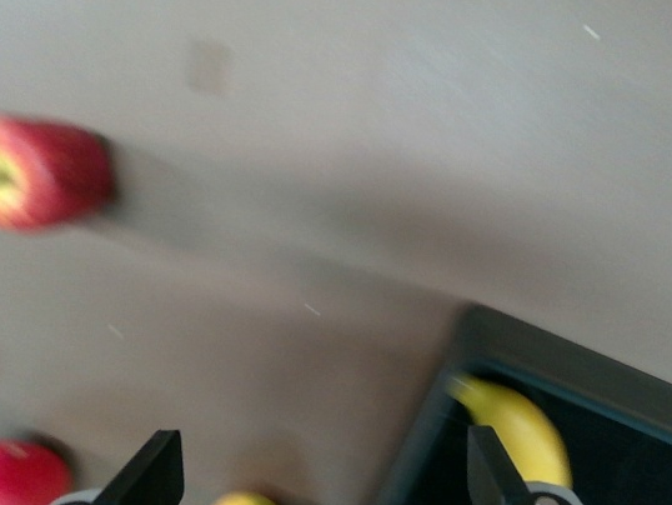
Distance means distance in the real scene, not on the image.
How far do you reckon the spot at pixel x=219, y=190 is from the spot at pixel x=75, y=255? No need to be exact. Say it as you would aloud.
Five inches

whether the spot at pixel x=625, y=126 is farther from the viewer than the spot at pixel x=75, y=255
No

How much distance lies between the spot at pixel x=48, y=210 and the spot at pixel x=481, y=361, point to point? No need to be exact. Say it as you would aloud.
Nine inches

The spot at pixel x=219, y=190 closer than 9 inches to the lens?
No

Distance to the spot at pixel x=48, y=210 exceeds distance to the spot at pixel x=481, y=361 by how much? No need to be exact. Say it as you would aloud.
Two inches

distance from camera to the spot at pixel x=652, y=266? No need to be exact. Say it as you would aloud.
Eleven inches

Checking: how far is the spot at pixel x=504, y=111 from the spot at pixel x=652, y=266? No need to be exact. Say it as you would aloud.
Five inches

